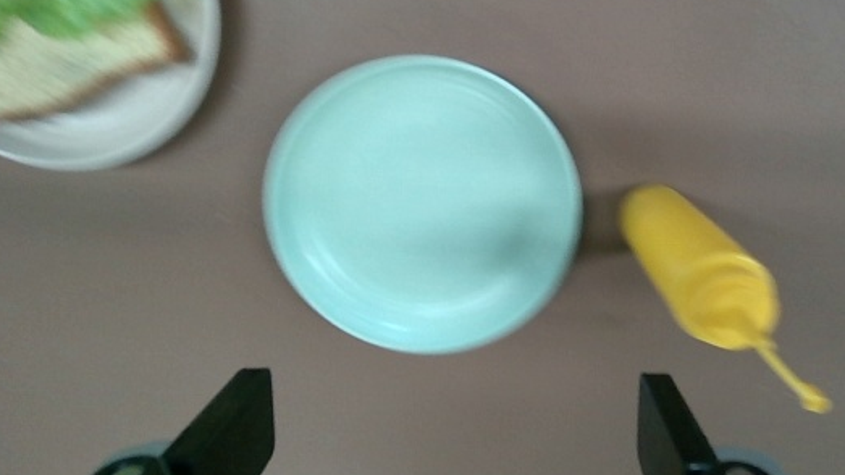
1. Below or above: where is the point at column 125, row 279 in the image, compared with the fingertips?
The point at column 125, row 279 appears above the fingertips in the image.
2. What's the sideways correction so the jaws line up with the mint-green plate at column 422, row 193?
To line the gripper up with the mint-green plate at column 422, row 193, it needs to move 4.1 centimeters left.
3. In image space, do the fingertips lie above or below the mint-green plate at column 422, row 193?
In the frame, the fingertips are below the mint-green plate at column 422, row 193.
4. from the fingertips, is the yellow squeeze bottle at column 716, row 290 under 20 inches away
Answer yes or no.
yes
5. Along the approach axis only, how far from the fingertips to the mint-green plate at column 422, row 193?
Along the gripper's pointing direction, the mint-green plate at column 422, row 193 lies ahead of the fingertips by 25.8 centimeters.
